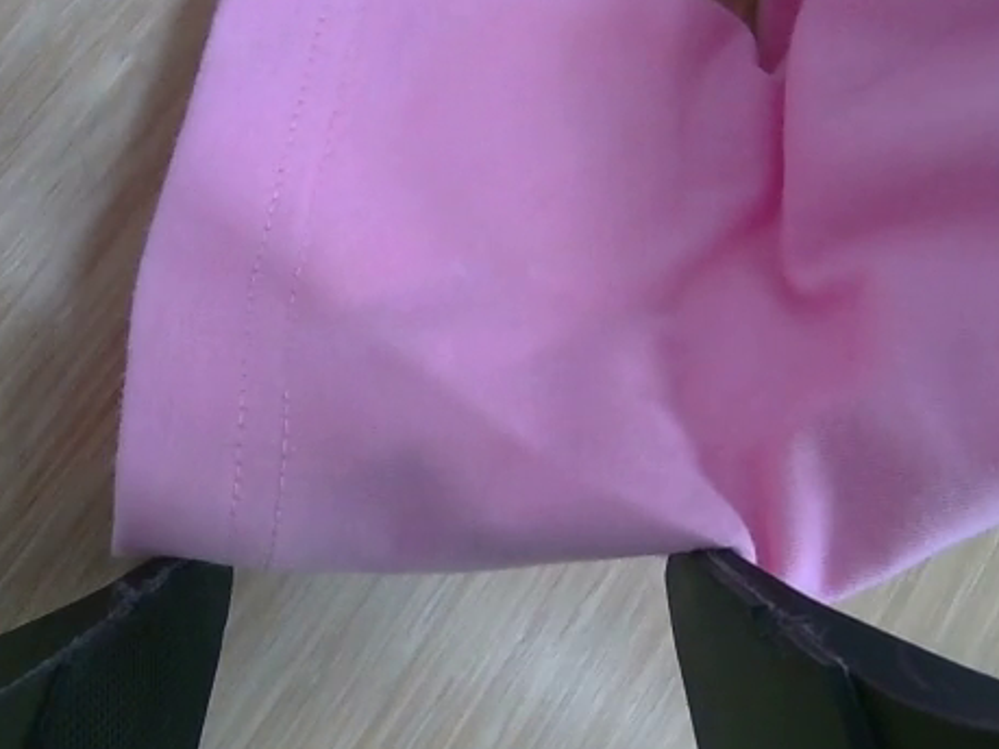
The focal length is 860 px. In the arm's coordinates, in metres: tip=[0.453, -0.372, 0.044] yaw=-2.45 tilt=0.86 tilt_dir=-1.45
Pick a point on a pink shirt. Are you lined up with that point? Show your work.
Pink shirt: at (492, 238)
Spot straight below the gripper: (449, 539)
Offset right in the picture ≈ 0.016 m
Offset up in the picture ≈ 0.053 m
Picture right, in the arm's axes = (cos(yaw), sin(yaw)) = (cos(-2.45), sin(-2.45)) = (-0.770, -0.638)
Picture up, in the arm's axes = (-sin(yaw), cos(yaw)) = (0.638, -0.770)
Move = offset right · picture right + offset up · picture up = 0.016 · (-0.770, -0.638) + 0.053 · (0.638, -0.770) = (0.021, -0.051) m
Goal = tip + move = (0.453, -0.372) + (0.021, -0.051) = (0.474, -0.423) m
Distance to move = √(0.021² + (-0.051)²) = 0.055 m
Lined up (within 0.02 m)? 0.055 ≥ 0.02, so no
